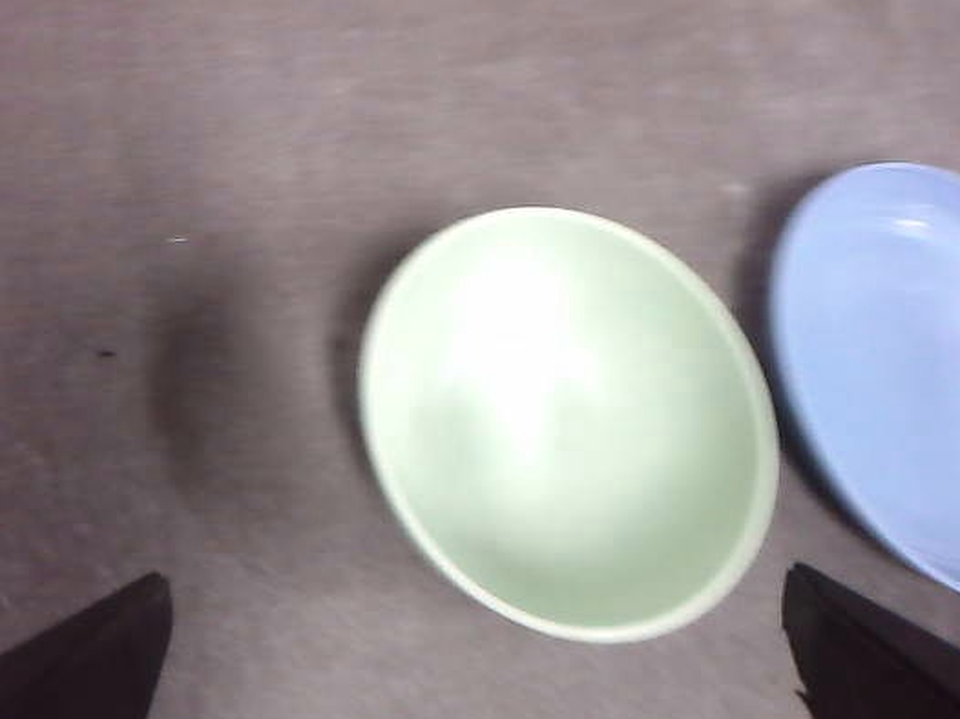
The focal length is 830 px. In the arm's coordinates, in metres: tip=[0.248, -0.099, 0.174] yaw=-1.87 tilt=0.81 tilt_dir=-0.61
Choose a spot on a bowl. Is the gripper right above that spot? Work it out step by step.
Bowl: pixel (566, 406)
Spot straight below the gripper: (335, 677)
Offset right in the picture ~ 0.080 m
Offset up in the picture ~ 0.097 m
Picture right, in the arm's axes = (cos(yaw), sin(yaw)) = (cos(-1.87), sin(-1.87)) = (-0.295, -0.956)
Picture up, in the arm's axes = (-sin(yaw), cos(yaw)) = (0.956, -0.295)
Move = offset right * picture right + offset up * picture up = 0.080 * (-0.295, -0.956) + 0.097 * (0.956, -0.295) = (0.069, -0.105) m
Target = tip + move = (0.248, -0.099) + (0.069, -0.105) = (0.317, -0.204) m
Length of the move = sqrt(0.069**2 + (-0.105)**2) = 0.126 m
Lined up (within 0.02 m)? 0.126 >= 0.02, so no
